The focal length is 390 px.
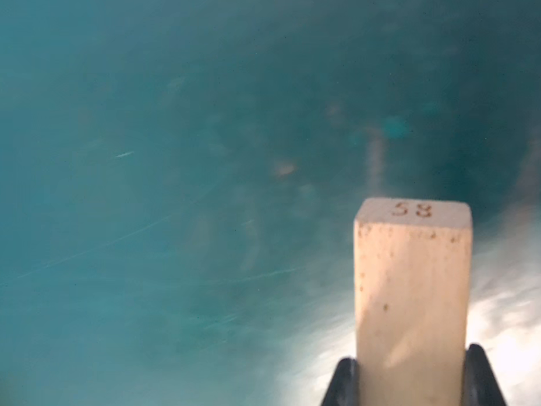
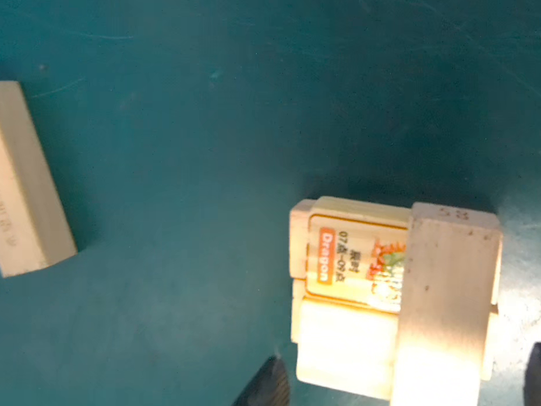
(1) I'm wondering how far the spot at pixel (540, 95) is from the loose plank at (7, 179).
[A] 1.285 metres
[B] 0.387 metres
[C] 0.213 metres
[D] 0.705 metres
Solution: [C] 0.213 metres
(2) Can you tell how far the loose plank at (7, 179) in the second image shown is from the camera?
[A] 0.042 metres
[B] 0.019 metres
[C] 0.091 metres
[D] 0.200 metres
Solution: [D] 0.200 metres
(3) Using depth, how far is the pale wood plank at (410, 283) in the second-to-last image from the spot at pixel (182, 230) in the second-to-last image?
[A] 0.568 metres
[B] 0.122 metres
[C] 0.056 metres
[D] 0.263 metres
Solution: [B] 0.122 metres
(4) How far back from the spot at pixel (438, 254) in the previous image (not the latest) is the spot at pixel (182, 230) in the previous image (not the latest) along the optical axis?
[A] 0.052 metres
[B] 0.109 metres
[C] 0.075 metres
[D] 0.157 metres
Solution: [B] 0.109 metres
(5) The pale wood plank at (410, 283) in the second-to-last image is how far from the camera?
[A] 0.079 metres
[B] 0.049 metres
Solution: [A] 0.079 metres
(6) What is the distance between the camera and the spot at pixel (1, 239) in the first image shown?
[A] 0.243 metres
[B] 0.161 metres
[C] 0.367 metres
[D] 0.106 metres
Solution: [A] 0.243 metres
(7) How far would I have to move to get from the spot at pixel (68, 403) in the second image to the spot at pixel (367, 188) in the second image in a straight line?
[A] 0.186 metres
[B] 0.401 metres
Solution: [A] 0.186 metres
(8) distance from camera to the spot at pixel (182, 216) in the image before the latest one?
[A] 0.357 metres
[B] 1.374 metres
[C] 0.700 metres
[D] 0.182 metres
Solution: [D] 0.182 metres
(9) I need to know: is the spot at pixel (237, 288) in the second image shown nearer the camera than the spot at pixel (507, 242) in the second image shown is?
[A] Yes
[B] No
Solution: [B] No
